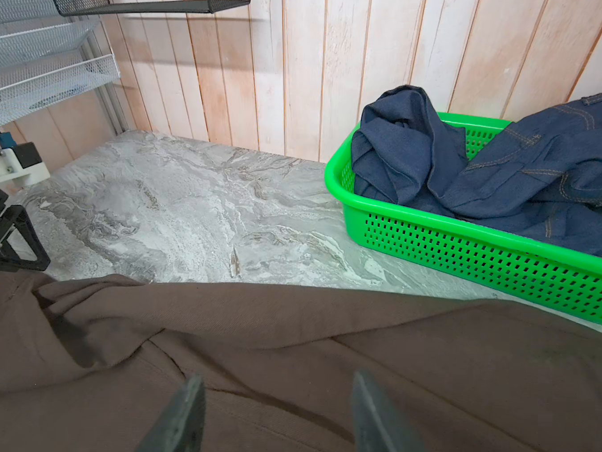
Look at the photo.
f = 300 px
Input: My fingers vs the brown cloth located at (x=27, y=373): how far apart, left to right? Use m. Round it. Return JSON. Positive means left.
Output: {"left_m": 0.26}
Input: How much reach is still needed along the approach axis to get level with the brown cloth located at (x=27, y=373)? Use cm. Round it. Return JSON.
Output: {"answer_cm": 15}
